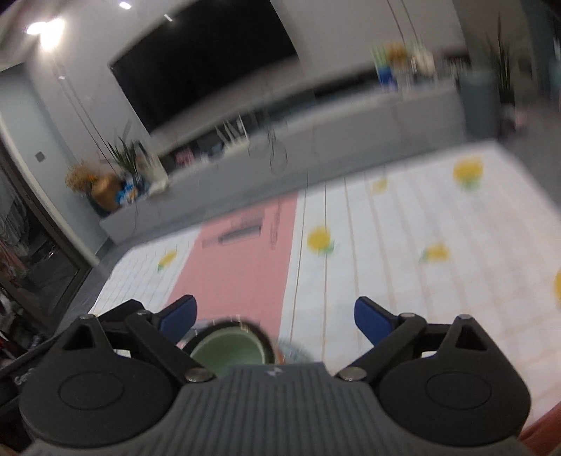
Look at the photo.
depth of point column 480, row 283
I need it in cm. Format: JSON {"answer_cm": 28.0}
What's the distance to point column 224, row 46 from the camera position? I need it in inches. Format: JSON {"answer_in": 50.8}
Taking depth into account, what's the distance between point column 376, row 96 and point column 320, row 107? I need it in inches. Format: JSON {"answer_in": 15.6}
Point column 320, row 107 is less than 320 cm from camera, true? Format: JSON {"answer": true}
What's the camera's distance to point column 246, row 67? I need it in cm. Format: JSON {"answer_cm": 138.1}
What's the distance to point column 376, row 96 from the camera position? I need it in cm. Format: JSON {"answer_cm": 139.3}
